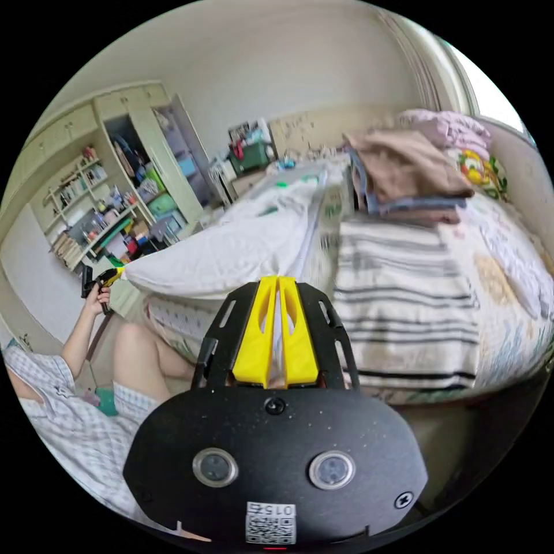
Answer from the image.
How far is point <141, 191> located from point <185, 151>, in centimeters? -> Approx. 120.3 cm.
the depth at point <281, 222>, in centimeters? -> Approx. 52.8 cm.
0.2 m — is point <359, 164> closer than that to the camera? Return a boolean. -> False
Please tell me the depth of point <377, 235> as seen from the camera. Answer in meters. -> Approx. 0.316 m.
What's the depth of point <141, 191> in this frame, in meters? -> Approx. 1.516 m.
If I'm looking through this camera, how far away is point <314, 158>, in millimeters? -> Approx. 1397 mm.
